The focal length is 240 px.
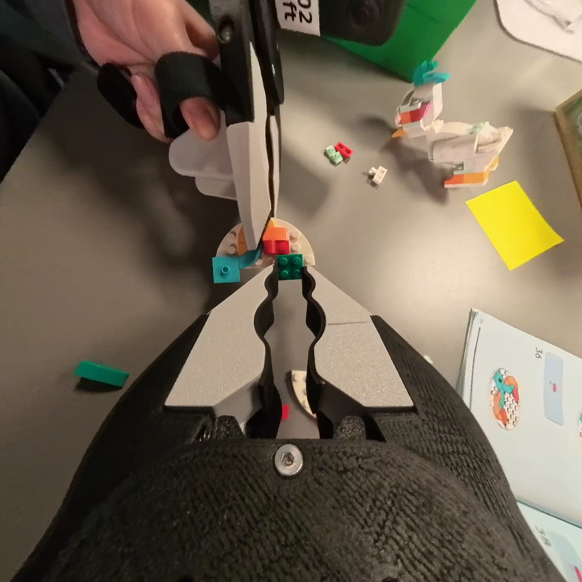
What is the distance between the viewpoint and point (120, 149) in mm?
187

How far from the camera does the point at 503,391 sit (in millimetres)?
192

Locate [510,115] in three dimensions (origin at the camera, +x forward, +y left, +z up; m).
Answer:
(0.287, -0.258, 0.207)

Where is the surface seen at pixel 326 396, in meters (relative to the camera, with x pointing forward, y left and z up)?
(0.070, -0.010, -0.030)

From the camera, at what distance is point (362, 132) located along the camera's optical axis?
23.8 centimetres

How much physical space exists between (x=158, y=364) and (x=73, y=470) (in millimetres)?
125

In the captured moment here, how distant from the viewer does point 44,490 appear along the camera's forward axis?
0.429 feet

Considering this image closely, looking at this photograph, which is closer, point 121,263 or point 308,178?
point 121,263

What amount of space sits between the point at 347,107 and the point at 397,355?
0.859ft

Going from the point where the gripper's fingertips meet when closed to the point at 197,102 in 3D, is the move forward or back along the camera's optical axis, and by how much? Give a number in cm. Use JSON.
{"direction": "back", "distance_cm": 2.6}

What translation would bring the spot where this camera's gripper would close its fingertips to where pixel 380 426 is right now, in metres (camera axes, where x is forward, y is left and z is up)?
(-0.094, -0.022, -0.047)

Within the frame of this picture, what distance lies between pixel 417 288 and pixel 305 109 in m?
0.195

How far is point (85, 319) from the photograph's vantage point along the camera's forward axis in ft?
0.508

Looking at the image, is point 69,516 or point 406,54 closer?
point 69,516

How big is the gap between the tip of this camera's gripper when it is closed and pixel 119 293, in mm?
115

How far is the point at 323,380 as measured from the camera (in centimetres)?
7.1

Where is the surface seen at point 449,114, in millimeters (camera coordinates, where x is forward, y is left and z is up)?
(268, -173, 194)

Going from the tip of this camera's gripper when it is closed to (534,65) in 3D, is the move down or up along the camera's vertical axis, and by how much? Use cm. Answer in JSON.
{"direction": "up", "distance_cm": 28.3}

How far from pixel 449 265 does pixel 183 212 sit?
22.8 centimetres

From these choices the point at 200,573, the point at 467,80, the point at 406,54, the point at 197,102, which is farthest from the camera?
the point at 467,80

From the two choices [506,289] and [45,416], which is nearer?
[45,416]

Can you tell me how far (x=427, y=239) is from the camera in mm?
220

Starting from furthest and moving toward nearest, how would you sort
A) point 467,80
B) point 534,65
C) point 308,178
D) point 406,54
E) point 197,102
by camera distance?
point 534,65
point 467,80
point 406,54
point 308,178
point 197,102

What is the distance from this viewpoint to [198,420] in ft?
0.201

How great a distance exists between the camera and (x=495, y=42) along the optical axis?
31.8 centimetres

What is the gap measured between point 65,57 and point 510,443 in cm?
58.9

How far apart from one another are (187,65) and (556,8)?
58.0cm
